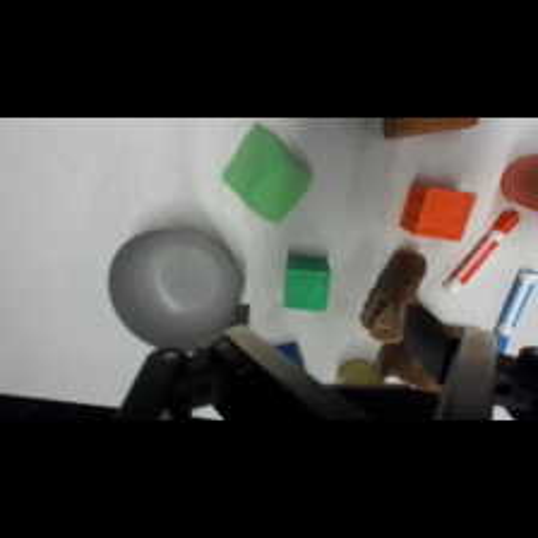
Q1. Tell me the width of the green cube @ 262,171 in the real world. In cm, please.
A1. About 9.8 cm.

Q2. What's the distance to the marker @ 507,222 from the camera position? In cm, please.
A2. Estimated at 36.4 cm.

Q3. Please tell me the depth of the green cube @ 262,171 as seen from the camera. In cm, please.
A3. About 33.8 cm.

